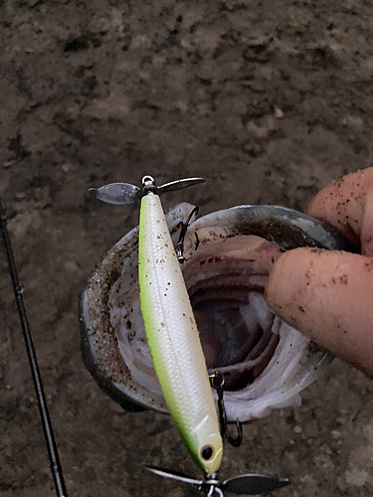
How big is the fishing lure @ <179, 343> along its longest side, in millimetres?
86
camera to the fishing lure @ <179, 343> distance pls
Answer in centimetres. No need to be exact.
15
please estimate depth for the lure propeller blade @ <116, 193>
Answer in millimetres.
183
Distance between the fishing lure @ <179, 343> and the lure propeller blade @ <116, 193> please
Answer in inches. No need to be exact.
2
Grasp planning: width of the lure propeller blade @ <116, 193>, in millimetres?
7
